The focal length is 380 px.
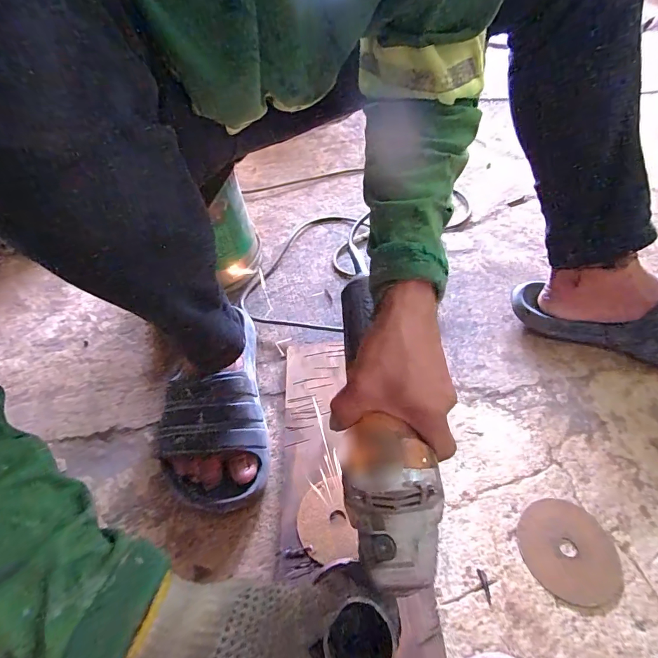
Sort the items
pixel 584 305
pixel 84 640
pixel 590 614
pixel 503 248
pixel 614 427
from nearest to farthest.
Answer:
pixel 84 640 < pixel 590 614 < pixel 614 427 < pixel 584 305 < pixel 503 248

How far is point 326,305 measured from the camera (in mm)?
599

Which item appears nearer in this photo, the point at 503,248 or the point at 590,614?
the point at 590,614

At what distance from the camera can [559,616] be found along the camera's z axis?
335 mm

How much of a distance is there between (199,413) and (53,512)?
20.3cm

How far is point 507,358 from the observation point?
1.677 feet

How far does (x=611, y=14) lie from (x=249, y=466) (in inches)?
21.70

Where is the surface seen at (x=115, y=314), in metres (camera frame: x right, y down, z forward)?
(-0.345, -0.024, 0.617)

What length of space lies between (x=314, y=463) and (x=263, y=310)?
0.268 meters

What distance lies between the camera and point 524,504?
397 mm

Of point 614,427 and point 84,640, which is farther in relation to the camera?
point 614,427

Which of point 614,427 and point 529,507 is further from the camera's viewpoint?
point 614,427

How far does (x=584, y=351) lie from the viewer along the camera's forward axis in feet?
1.713

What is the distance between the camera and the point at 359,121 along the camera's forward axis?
1.032 metres

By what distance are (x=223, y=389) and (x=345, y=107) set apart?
52.9cm

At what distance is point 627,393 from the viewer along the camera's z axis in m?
0.474

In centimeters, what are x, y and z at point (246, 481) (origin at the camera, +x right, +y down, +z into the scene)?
(-8.6, 16.0, 40.5)

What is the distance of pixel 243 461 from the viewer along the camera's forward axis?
0.410m

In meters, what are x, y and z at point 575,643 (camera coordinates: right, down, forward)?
(0.206, 0.262, 0.323)

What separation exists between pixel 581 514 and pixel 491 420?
0.395 ft

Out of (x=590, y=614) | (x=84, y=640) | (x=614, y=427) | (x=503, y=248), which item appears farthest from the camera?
(x=503, y=248)

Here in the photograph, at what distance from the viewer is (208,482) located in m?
0.404

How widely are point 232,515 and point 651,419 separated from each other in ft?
1.623
